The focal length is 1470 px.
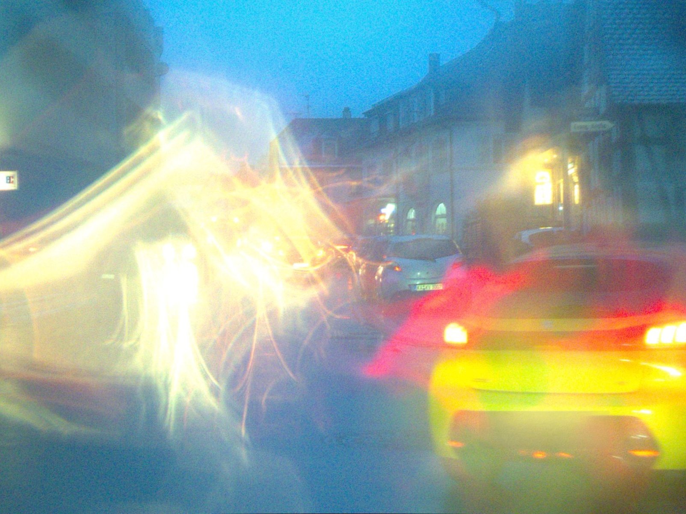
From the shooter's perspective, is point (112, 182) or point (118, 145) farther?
point (112, 182)

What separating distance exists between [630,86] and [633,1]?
275 cm

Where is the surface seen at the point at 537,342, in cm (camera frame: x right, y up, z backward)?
(102, -45, -772)

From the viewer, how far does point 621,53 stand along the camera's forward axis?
1174 inches

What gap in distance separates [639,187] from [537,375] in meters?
21.8

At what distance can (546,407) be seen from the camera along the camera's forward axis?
761 centimetres

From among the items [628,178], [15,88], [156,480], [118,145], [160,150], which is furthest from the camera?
[160,150]

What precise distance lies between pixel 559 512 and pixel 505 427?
52 cm

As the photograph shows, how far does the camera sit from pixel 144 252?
150 ft

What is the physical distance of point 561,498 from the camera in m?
7.48

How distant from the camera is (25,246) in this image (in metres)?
39.5

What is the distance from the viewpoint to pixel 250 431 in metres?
11.1

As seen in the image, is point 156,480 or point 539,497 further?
point 156,480

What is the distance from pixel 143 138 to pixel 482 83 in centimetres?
2139

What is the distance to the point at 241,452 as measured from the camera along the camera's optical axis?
395 inches

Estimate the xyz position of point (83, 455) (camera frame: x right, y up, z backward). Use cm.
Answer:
(-177, -135, -1003)

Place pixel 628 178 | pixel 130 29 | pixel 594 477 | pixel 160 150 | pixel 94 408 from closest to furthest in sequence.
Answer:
pixel 594 477, pixel 94 408, pixel 628 178, pixel 130 29, pixel 160 150

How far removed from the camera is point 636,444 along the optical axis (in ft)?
24.1

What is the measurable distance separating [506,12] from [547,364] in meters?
17.8

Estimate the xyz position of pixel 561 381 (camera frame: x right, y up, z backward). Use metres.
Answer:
(1.13, -0.64, -7.60)

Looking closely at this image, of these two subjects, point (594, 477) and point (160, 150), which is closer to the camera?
point (594, 477)

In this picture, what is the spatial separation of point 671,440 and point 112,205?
149 feet

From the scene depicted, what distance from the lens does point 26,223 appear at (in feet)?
138
